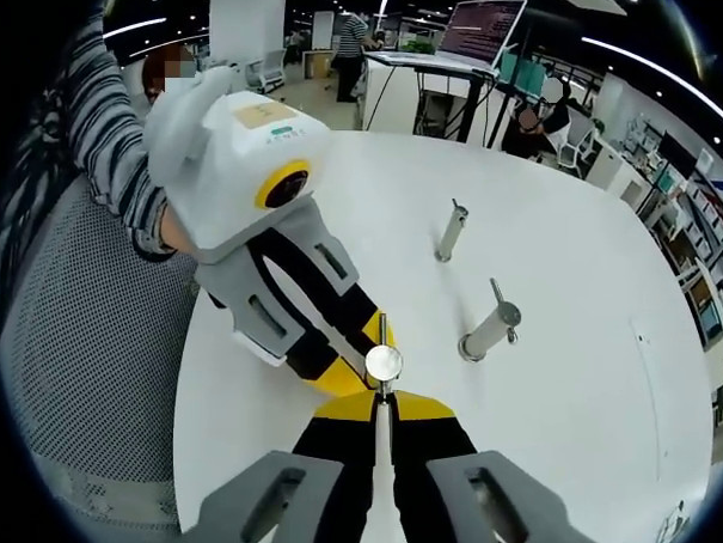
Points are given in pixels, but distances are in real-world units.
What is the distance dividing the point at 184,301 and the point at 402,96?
1.891m

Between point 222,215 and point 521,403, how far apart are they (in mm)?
245

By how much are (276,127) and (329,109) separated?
333.0 centimetres

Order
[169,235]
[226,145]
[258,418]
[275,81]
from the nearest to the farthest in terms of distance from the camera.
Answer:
[226,145]
[169,235]
[258,418]
[275,81]

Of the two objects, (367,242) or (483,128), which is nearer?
(367,242)

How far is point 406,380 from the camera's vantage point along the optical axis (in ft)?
0.585

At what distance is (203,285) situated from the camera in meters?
0.107

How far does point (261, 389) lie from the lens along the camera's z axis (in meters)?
0.167

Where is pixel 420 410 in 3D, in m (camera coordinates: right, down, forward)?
(0.023, 0.055, 0.087)

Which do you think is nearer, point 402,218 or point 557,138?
point 402,218

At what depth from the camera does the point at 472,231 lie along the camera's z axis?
11.37 inches

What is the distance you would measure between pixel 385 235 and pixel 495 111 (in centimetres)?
192.3

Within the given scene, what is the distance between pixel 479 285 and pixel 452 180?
20.0cm

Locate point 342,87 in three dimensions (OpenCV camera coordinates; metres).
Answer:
(-0.288, -2.556, 2.845)

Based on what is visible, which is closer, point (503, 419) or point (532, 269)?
point (503, 419)

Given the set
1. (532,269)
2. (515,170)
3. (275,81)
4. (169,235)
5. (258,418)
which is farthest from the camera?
(275,81)

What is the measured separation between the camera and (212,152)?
2.77 inches

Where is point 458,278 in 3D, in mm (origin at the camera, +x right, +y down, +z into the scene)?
(97, 6, 242)

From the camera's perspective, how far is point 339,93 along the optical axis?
2.905 meters

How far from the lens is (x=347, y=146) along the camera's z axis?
40.6 centimetres

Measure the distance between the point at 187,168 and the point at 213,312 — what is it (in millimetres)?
162

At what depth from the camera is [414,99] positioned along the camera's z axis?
150.6cm

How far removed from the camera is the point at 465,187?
35.1 centimetres
